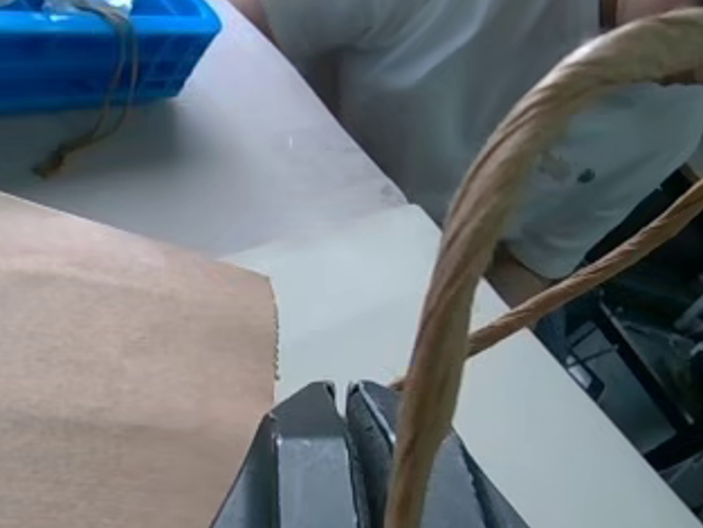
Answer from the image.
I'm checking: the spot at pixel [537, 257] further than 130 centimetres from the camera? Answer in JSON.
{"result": false}
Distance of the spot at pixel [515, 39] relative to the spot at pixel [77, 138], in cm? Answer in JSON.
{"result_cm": 48.3}
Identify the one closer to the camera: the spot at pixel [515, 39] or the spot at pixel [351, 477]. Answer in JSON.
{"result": "spot at pixel [351, 477]"}
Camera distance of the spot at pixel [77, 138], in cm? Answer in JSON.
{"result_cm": 46.0}
